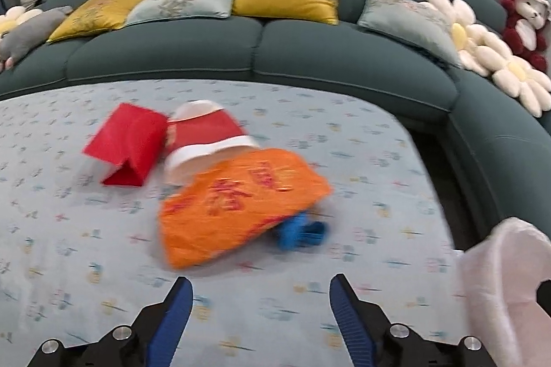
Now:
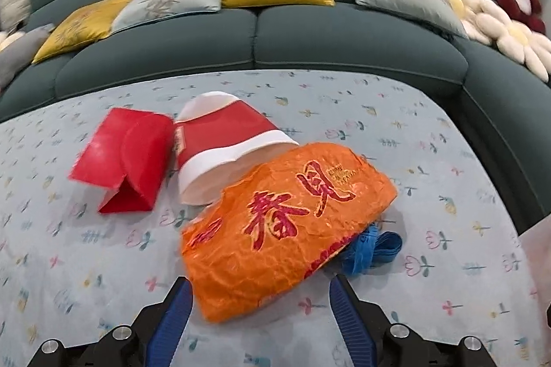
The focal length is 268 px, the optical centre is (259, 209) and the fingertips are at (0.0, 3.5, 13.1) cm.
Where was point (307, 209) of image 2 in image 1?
[252, 194]
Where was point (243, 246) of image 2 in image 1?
[202, 214]
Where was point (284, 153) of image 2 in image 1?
[246, 153]
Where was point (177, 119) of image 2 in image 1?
[172, 119]
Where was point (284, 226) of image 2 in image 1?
[234, 203]
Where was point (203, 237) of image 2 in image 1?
[178, 207]
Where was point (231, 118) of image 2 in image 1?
[212, 123]
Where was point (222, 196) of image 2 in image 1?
[195, 180]
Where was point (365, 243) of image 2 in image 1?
[293, 225]
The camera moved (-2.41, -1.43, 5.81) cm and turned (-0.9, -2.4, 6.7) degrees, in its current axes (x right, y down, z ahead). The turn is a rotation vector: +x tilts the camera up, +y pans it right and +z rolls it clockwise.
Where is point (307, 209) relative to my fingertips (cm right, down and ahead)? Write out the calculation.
In image 1: (252, 194)
Lens distortion: small
Without the rotation = (252, 194) rotated by (0.9, 2.4, -6.7) degrees = (261, 190)
Parallax in x = 261 - 307 = -46 px
Pixels from centre = 261 - 259 = 2 px
Depth = (focal length · move right - pixels from centre · move ahead) / parallax = (268 · (-2.41) - 2 · 5.81) / (-46) = (-645.88 - 11.62) / (-46) = -657.5 / (-46) = 14.3 cm
Right of the camera = (x - centre x) · depth / focal length = (307 - 259) · 14.3 / 268 = 2.6 cm
Down from the camera = (y - centre y) · depth / focal length = (209 - 209) · 14.3 / 268 = 0.0 cm
Offset = (right, down, depth) - fingertips = (2.6, 0.0, 14.3) - (0.0, 3.5, 13.1) = (2.6, -3.5, 1.2) cm
Between the fingers? no
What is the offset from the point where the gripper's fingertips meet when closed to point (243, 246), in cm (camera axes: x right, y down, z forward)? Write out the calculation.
In image 1: (202, 214)
Lens distortion: small
Without the rotation = (202, 214) rotated by (0.9, 2.4, -6.7) degrees = (214, 216)
Parallax in y = 216 - 246 = -30 px
Pixels from centre = 216 - 209 = 7 px
Depth = (focal length · move down - pixels from centre · move ahead) / parallax = (268 · (-1.43) - 7 · 5.81) / (-30) = (-383.24 - 40.67) / (-30) = -423.91 / (-30) = 14.1 cm
Right of the camera = (x - centre x) · depth / focal length = (243 - 259) · 14.1 / 268 = -0.8 cm
Down from the camera = (y - centre y) · depth / focal length = (246 - 209) · 14.1 / 268 = 1.9 cm
Offset = (right, down, depth) - fingertips = (-0.8, 1.9, 14.1) - (0.0, 3.5, 13.1) = (-0.8, -1.6, 1.0) cm
Between the fingers? maybe
